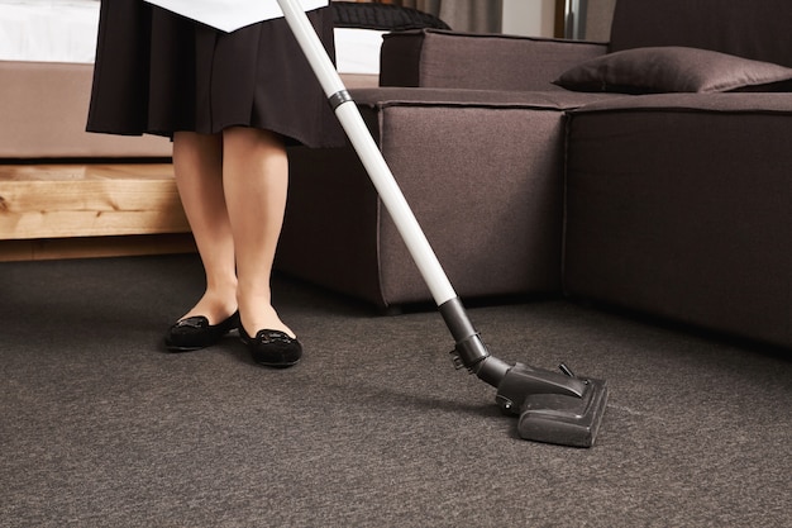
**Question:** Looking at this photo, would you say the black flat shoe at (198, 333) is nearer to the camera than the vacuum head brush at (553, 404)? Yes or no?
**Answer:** No.

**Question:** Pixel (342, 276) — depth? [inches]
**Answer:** ~152.0 inches.

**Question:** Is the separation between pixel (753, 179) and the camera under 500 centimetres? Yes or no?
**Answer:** Yes.

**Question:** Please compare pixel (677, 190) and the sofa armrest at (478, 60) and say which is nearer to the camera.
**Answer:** Pixel (677, 190).

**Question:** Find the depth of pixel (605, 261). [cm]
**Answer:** ~372.6 centimetres.

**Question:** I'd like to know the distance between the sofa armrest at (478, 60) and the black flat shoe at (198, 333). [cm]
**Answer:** ~154.6 centimetres.

